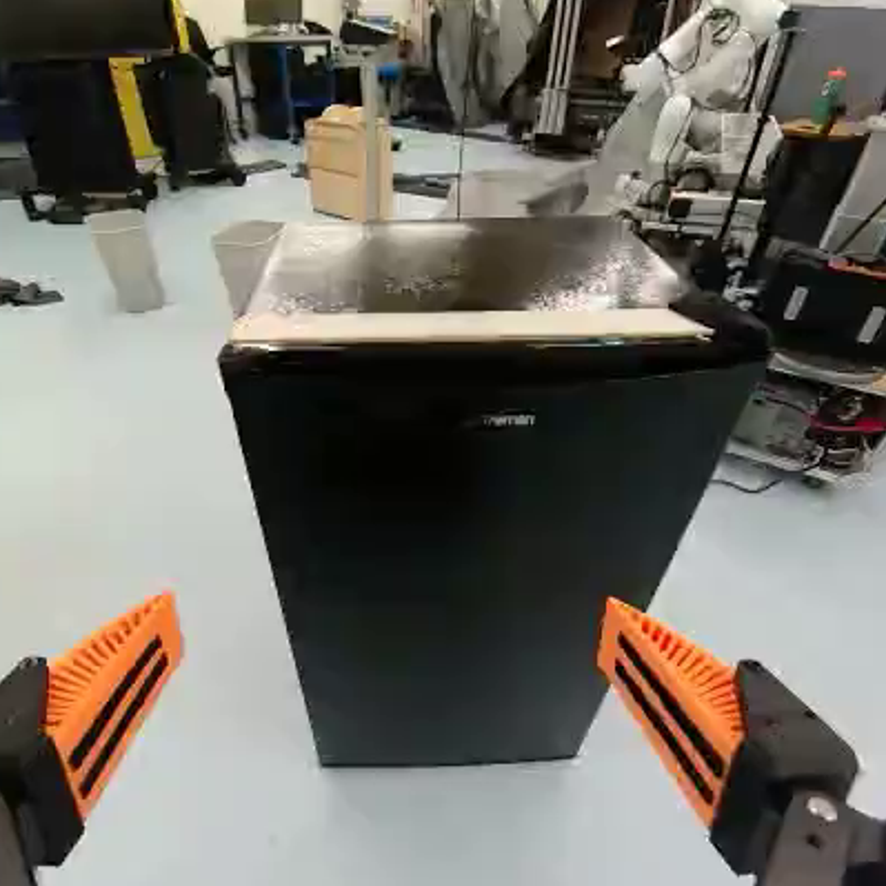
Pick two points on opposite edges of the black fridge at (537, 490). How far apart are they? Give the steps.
Actual span ≈ 45.8 cm
Edges: (255, 497), (708, 486)
Apparent span = sqrt((708 - 255)^2 + (497 - 486)^2) = 453 px
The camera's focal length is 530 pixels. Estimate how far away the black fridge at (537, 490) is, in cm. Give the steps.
Depth = focal length * actual span / apparent span = 530 * 45.8 / 453 = 53.6 cm
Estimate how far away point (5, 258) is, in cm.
328.3
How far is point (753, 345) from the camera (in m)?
0.451
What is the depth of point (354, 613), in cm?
66.1
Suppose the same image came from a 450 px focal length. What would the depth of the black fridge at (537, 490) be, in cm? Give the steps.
Depth = focal length * actual span / apparent span = 450 * 45.8 / 453 = 45.5 cm
